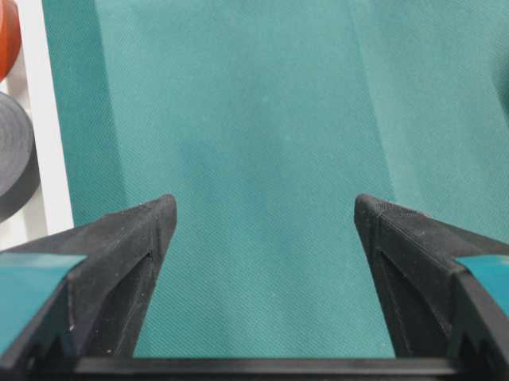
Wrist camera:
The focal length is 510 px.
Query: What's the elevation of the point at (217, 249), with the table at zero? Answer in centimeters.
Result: Its height is 0.0 centimetres.
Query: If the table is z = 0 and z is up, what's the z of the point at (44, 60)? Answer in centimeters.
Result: Its height is 4.1 centimetres.
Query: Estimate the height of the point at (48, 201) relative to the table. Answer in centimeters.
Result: Its height is 4.2 centimetres.
